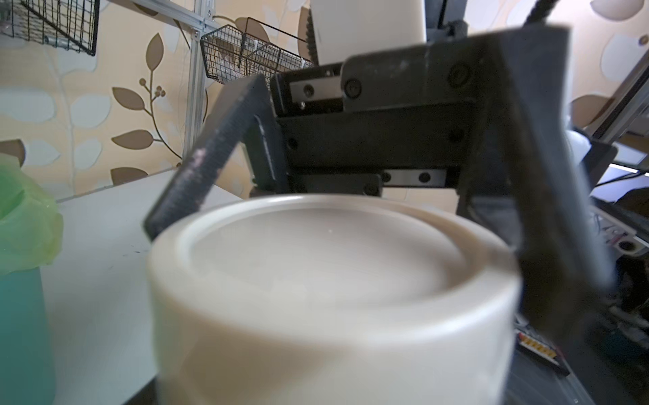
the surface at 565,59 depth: 6.4 cm
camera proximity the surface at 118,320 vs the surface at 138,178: the surface at 118,320
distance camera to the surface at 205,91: 72.0 cm
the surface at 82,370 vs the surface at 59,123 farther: the surface at 59,123
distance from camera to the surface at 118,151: 57.4 cm
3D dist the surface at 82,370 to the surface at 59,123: 44.5 cm
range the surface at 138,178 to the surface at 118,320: 44.9 cm
